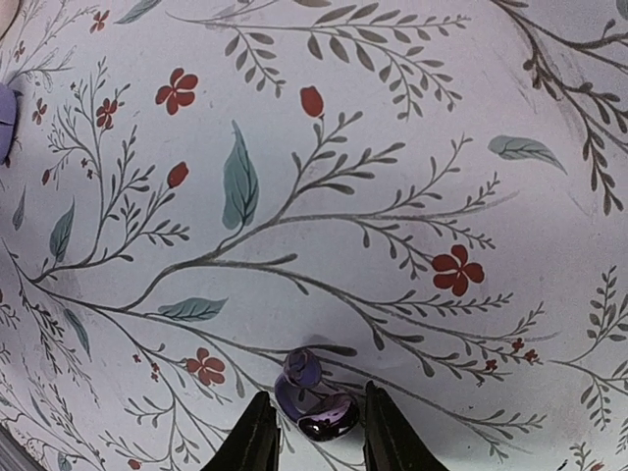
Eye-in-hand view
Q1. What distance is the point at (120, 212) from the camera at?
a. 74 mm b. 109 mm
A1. b

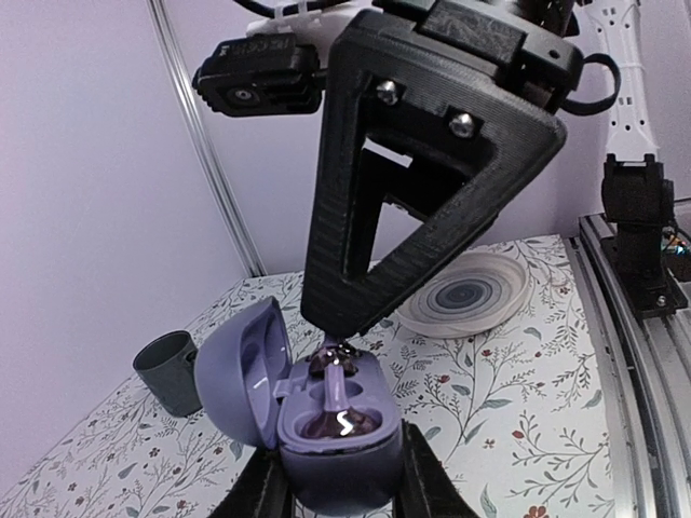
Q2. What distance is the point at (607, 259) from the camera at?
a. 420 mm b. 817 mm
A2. a

